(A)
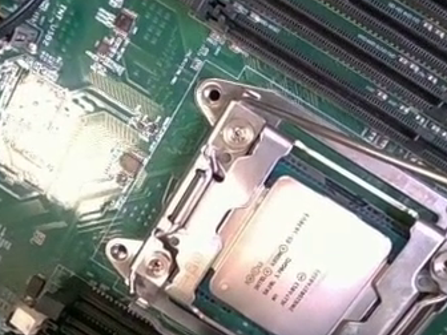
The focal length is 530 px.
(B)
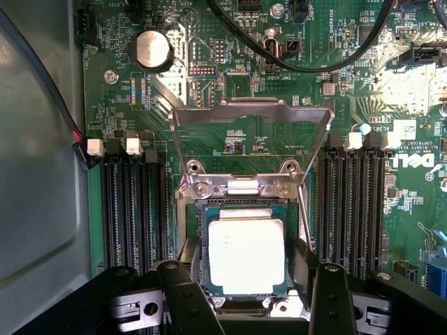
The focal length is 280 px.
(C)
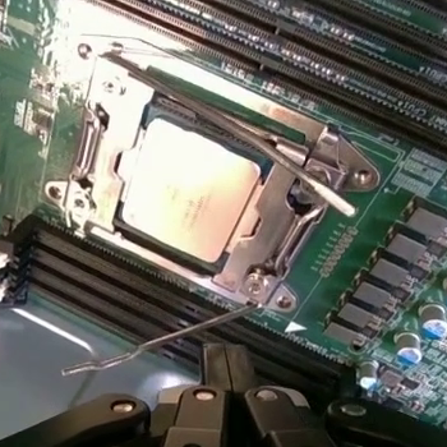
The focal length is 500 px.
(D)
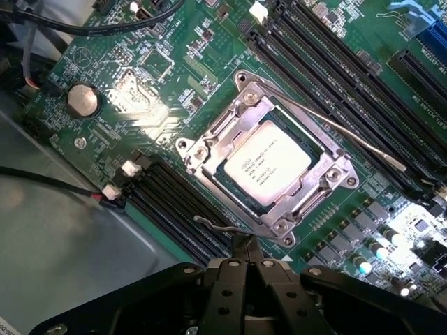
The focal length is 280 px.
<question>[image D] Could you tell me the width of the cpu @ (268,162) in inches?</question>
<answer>About 1.6 inches across.</answer>
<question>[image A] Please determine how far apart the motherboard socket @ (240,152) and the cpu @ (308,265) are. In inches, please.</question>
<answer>Approximately 1.5 inches.</answer>
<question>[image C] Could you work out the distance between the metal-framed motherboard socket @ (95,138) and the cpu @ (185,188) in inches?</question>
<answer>Estimated: 1.3 inches.</answer>
